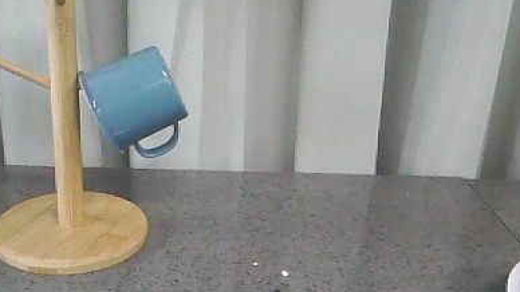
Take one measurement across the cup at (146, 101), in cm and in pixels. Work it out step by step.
Real size ≈ 6.5 cm
Edges: (100, 123), (175, 89)
Size in pixels = √((175 − 100)² + (123 − 89)²) = 82 px
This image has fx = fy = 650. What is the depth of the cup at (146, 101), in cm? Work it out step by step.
Depth = focal length × real size / size in pixels = 650 × 6.5 / 82 = 51.5 cm
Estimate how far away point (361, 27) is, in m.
0.68
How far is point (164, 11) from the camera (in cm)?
66.3
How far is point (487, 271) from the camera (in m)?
0.59
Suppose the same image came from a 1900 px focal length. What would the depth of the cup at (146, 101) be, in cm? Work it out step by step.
Depth = focal length × real size / size in pixels = 1900 × 6.5 / 82 = 150.6 cm
